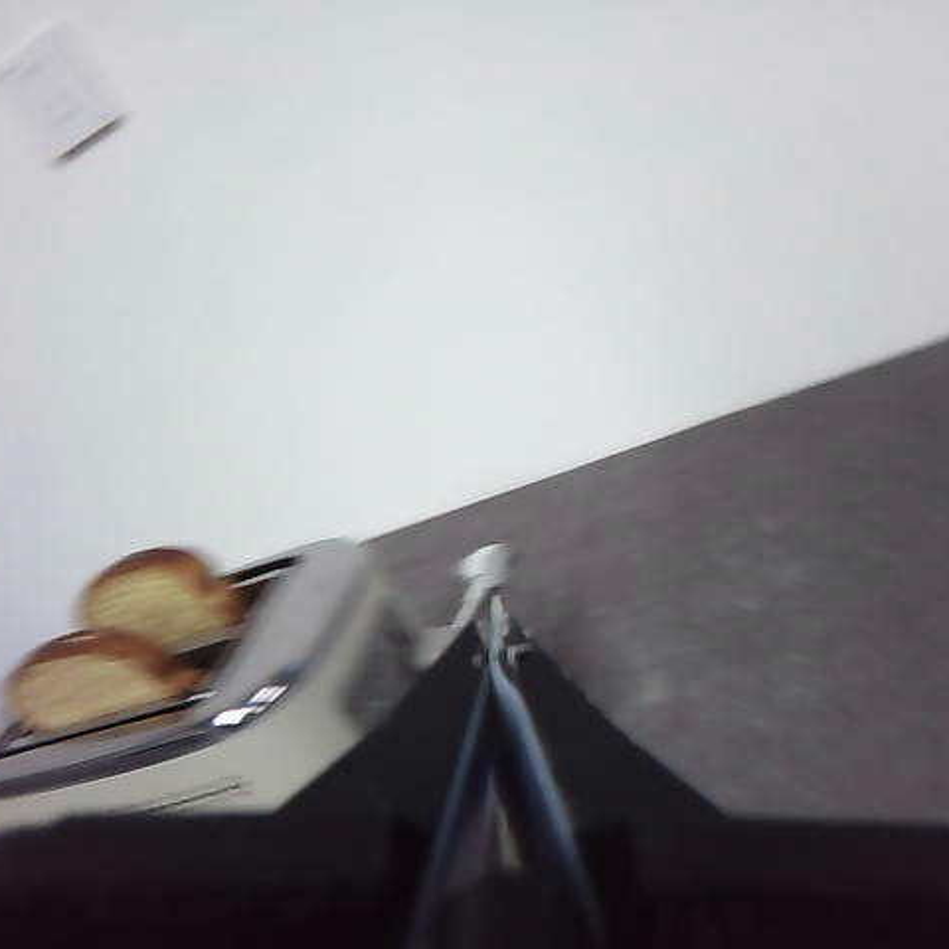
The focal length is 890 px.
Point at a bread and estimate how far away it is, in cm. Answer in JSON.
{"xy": [86, 677], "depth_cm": 44.3}
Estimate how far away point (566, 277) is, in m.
0.81
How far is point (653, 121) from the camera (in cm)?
72.8
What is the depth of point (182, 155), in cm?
82.4
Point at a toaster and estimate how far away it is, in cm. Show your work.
Pixel: (313, 663)
Endpoints: (32, 823), (398, 602)
Size in pixels = √((398 - 32)² + (823 - 602)²) = 428 px
Actual size ≈ 21.5 cm
Distance = focal length · actual size / size in pixels = 890 · 21.5 / 428 = 44.7 cm
